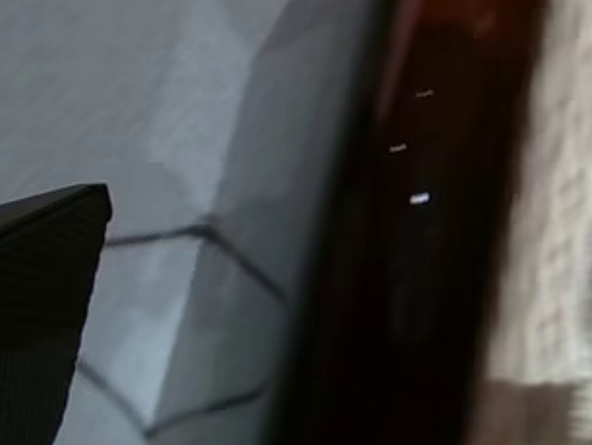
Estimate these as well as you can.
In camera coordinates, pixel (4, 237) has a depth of 8.8 centimeters.
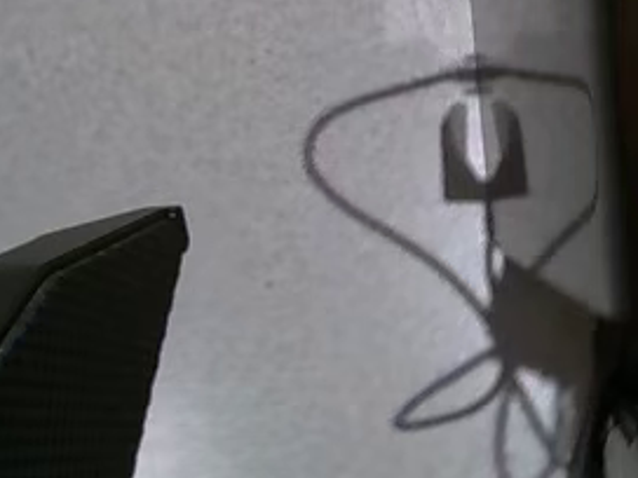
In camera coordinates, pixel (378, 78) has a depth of 59.3 centimeters.
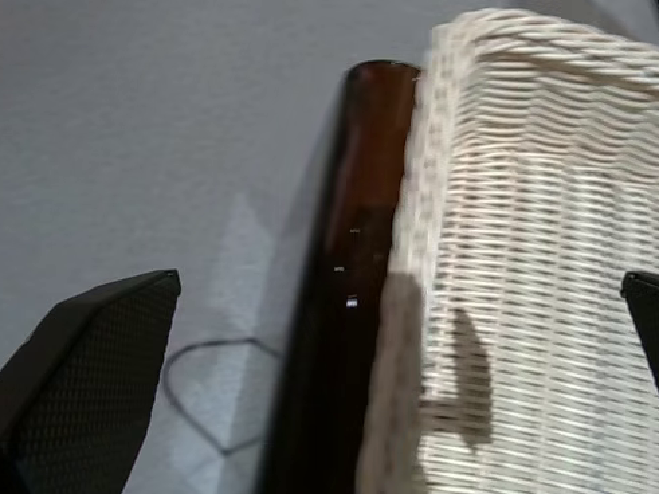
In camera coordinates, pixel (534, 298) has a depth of 23.7 centimeters.
